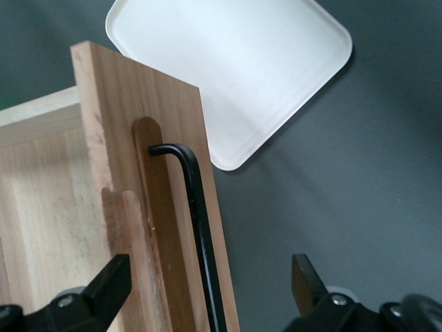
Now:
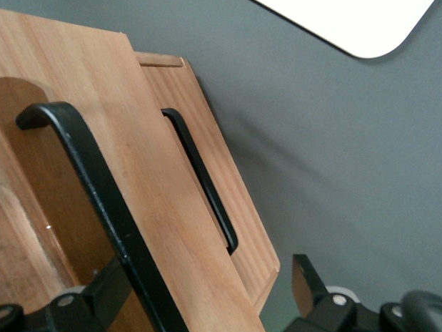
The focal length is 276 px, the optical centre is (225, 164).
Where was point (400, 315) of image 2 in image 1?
on the gripper
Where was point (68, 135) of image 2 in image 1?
moved
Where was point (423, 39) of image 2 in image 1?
[250, 170]
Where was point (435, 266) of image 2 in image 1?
[239, 315]
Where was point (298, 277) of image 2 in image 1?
on the gripper
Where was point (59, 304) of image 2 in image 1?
on the gripper
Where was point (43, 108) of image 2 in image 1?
moved
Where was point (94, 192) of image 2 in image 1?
moved
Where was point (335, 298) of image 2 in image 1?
on the gripper
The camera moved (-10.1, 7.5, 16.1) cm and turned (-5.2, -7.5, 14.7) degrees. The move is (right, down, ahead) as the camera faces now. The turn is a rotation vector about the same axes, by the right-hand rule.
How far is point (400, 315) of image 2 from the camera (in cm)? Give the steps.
Same point in image 1: it moves with the camera, so can't triangulate
Depth ≈ 8.6 cm
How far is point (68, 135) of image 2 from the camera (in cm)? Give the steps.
Same point in image 1: it moved, so can't triangulate
Depth ≈ 11.3 cm
